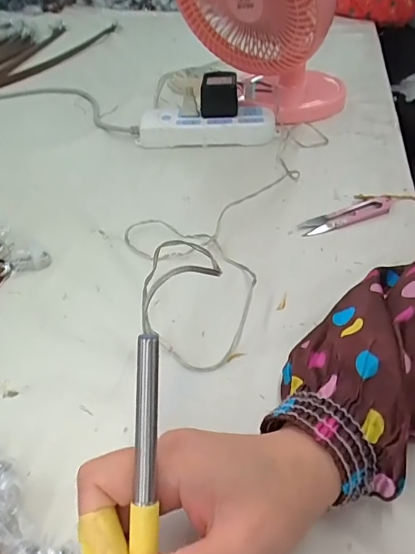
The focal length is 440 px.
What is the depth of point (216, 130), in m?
0.607
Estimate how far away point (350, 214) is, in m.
0.445
